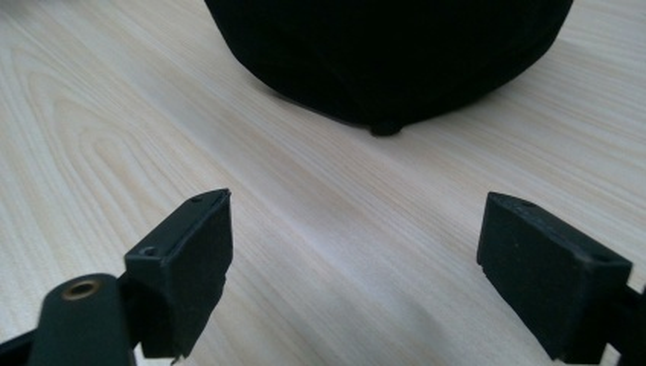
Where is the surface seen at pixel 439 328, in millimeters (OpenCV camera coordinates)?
(42, 52, 118)

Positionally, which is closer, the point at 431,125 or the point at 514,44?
the point at 514,44

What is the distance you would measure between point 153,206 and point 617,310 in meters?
0.161

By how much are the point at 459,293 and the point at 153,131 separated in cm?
17.2

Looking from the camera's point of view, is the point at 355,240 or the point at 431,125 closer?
the point at 355,240

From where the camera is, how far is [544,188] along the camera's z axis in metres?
0.157

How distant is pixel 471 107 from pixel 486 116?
0.010 m

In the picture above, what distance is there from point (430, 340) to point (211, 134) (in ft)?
0.470

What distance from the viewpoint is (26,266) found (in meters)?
0.135

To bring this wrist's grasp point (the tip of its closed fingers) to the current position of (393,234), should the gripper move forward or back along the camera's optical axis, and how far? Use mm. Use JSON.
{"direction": "forward", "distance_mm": 29}

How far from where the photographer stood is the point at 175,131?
0.597 ft

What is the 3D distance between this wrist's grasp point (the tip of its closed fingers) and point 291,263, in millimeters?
40

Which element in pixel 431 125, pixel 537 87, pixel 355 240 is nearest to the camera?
pixel 355 240

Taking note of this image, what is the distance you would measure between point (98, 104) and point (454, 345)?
0.739 feet

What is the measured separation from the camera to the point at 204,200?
0.287ft

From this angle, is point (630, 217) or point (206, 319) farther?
point (630, 217)

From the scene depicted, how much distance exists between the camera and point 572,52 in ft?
0.752

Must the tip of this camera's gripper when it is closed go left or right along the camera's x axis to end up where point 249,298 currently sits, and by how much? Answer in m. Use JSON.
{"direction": "left", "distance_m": 0.037}

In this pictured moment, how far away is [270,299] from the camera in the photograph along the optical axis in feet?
0.411

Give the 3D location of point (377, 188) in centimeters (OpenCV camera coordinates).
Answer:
(2.6, 0.3, 15.7)

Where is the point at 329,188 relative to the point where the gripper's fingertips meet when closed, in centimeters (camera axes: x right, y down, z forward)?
(-0.5, -0.4, 4.5)

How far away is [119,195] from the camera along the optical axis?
15.6cm

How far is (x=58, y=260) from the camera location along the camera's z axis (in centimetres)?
13.6

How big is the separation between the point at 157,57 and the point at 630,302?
0.263 metres

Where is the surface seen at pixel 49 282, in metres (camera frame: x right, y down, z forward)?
(-0.108, 0.040, 0.130)

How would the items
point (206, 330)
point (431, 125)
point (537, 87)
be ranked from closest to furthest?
point (206, 330) → point (431, 125) → point (537, 87)

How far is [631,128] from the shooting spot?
0.595 feet
